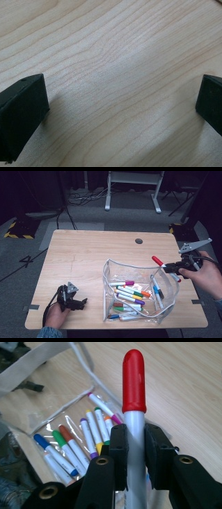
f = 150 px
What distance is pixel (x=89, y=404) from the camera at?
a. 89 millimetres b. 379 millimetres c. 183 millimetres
b
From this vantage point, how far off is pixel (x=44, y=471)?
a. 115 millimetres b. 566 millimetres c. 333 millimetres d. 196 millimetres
c
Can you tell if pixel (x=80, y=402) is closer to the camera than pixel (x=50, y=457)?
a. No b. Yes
a
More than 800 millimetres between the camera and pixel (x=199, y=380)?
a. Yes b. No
b
